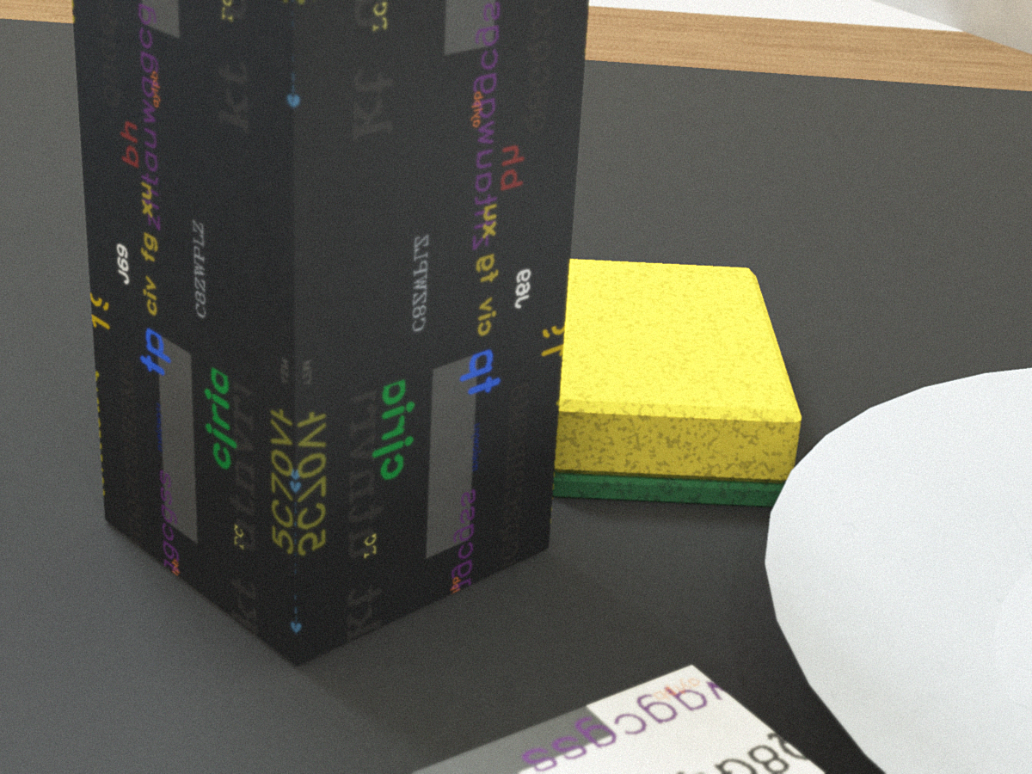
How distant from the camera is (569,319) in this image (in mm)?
412

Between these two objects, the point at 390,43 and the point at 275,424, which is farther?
the point at 275,424

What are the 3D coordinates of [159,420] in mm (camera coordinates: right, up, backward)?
(-70, -7, -333)

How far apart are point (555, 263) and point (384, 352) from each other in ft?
0.142

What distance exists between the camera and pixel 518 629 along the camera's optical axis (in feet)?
1.104

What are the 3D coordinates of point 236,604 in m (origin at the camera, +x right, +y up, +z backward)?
(-0.055, -0.043, -0.331)

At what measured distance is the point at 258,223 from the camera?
28.8 cm

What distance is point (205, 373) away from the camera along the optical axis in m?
0.315

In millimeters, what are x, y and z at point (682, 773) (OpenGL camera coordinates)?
(25, -58, -255)

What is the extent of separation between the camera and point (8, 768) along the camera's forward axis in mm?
291

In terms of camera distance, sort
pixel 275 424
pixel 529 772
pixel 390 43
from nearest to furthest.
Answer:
1. pixel 529 772
2. pixel 390 43
3. pixel 275 424

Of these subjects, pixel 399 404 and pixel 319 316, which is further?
pixel 399 404

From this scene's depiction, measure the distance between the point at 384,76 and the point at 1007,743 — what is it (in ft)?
0.525

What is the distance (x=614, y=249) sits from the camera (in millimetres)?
520

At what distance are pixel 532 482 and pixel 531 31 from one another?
96 mm

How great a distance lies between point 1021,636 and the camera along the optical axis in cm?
33.7

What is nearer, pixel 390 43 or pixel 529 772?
pixel 529 772

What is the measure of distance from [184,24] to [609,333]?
0.493 ft

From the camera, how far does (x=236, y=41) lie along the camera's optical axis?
27.7 cm

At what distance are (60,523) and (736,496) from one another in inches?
5.87

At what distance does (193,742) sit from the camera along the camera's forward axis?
30.0 centimetres

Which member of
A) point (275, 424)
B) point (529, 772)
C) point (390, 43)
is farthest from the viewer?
point (275, 424)

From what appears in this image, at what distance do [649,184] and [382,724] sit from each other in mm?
306
